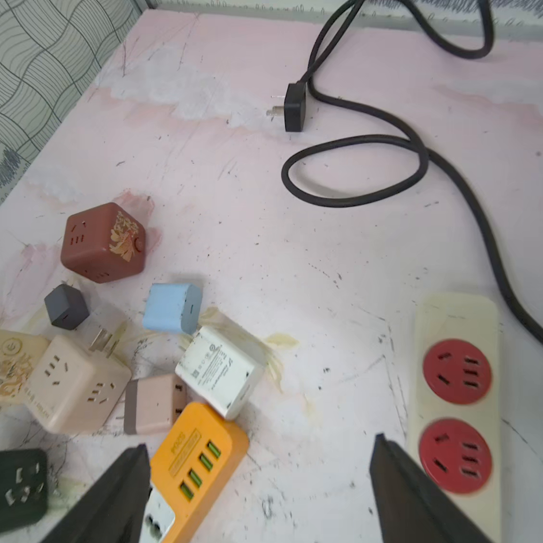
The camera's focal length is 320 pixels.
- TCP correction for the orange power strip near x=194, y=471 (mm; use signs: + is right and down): [-46, +129]
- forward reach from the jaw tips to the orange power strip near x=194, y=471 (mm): 85
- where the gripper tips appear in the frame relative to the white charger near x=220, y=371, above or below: below
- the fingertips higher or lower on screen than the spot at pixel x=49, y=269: lower
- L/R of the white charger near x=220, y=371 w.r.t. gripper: left
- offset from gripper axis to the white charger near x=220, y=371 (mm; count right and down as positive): [-30, +85]
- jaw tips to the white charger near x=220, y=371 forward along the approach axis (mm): 133
